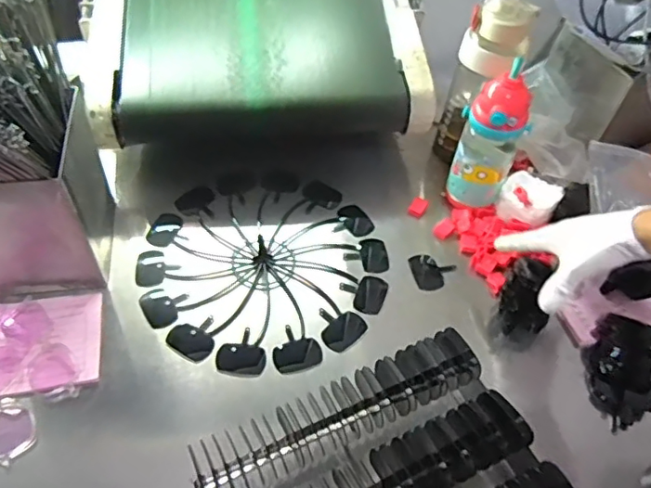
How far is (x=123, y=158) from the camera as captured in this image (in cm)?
83.5

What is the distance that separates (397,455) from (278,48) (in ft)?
1.905

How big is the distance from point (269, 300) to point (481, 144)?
344 mm

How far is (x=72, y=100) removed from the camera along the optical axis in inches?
24.52

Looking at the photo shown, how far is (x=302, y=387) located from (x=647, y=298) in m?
0.442

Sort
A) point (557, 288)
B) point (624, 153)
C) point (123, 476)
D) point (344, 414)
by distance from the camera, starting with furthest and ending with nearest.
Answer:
point (123, 476), point (624, 153), point (557, 288), point (344, 414)

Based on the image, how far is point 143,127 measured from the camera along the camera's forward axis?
756 mm

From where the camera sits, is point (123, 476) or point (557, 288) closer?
point (557, 288)

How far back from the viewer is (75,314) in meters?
0.668

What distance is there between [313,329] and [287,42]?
0.429m

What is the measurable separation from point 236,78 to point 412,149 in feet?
1.044

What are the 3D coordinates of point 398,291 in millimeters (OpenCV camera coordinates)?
(95, 62, 727)

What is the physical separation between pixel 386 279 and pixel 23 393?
1.507 feet

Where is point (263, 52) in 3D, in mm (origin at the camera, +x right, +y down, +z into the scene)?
(-91, -280, 802)

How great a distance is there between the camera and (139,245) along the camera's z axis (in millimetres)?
750

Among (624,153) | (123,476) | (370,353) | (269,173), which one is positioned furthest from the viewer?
(123,476)

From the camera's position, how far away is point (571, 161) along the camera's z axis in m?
0.765

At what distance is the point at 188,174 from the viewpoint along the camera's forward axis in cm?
80.5

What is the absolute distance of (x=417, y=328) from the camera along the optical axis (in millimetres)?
712

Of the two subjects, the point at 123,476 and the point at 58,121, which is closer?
the point at 58,121

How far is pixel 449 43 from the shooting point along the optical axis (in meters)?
0.960

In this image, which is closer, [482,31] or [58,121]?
[58,121]

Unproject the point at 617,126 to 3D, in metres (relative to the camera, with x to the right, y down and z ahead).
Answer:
(0.407, -0.164, 0.798)
